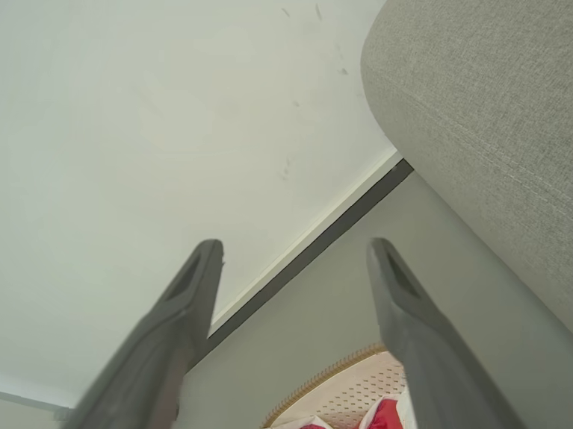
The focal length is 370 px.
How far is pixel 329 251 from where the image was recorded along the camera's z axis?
0.81 meters

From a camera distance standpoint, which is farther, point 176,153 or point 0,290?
point 0,290

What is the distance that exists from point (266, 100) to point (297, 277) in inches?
16.12

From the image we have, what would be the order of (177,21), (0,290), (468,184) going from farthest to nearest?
(0,290), (177,21), (468,184)

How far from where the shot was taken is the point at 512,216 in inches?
8.97

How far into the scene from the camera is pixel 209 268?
105 mm

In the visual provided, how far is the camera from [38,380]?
3.090ft

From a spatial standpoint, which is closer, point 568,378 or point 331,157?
point 568,378

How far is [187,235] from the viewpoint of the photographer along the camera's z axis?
0.75m

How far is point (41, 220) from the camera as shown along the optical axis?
69.0 centimetres

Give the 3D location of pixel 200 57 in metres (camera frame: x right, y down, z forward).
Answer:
(-0.128, -0.236, 0.574)

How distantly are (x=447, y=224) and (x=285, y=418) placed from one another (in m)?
0.41

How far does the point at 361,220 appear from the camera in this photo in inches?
30.49

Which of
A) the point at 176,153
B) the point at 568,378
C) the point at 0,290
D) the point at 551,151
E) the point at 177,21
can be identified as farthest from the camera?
the point at 0,290

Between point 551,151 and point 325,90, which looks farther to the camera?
point 325,90

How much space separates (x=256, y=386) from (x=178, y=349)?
2.540ft

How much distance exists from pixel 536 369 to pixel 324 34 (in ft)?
1.82

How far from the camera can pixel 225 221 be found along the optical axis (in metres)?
0.74

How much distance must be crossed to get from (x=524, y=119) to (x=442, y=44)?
11.8 cm

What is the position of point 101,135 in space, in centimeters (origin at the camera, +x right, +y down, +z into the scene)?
(-30.1, -12.8, 62.1)

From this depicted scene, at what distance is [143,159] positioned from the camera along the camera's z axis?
2.137 feet

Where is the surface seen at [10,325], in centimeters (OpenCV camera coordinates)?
(-62.2, 25.1, 82.4)

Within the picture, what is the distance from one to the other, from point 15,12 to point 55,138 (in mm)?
181
